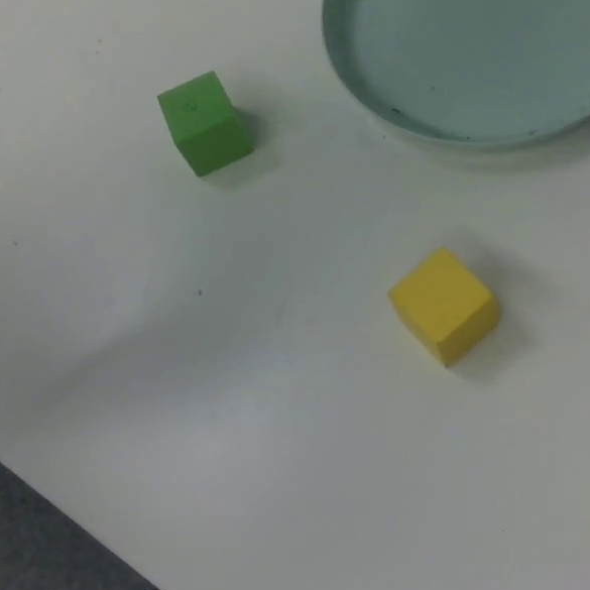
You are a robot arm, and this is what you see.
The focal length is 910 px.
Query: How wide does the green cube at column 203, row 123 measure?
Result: 1.5 inches
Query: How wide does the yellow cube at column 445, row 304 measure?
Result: 1.8 inches
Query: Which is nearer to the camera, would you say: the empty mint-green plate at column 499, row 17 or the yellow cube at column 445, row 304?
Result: The yellow cube
